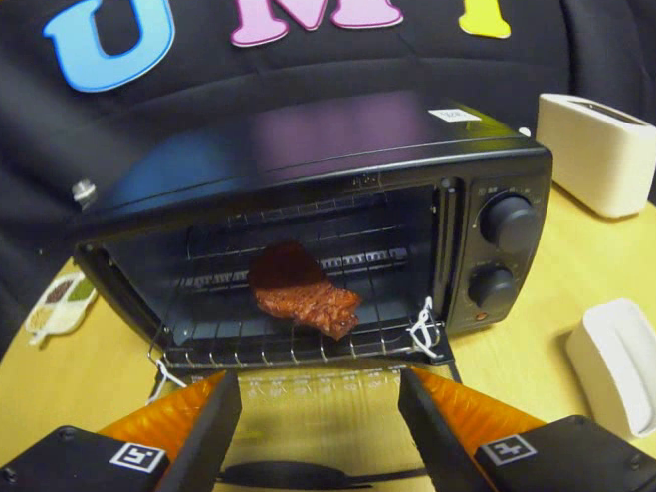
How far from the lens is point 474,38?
0.53m

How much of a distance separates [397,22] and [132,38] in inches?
21.65

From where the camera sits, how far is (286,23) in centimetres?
49.4

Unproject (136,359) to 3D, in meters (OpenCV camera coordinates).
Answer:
(-0.216, 0.148, 0.304)

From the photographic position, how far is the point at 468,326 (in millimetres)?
246

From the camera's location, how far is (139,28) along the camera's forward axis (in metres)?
0.43

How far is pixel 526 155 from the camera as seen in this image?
5.90 inches

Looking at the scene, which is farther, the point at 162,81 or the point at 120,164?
the point at 120,164

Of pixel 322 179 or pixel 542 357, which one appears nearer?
pixel 322 179

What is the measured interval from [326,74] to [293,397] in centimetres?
63.2

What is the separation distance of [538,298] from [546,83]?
739 mm

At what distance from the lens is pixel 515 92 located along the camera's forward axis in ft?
2.03

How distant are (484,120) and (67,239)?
0.31 meters

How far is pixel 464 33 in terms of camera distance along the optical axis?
20.68 inches

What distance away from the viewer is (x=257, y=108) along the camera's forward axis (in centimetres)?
59.6

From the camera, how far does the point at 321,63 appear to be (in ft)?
1.82

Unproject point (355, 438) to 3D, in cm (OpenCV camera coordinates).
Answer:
(2.3, 16.8, 20.8)

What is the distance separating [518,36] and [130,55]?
888mm

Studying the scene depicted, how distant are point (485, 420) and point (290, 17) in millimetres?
721

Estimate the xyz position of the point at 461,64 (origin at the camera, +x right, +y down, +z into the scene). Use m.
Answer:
(0.301, -0.459, 0.571)

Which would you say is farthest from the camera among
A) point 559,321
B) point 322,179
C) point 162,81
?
point 162,81

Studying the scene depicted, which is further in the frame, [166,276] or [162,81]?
[162,81]

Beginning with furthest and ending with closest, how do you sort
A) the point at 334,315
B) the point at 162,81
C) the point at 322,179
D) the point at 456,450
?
1. the point at 162,81
2. the point at 334,315
3. the point at 322,179
4. the point at 456,450
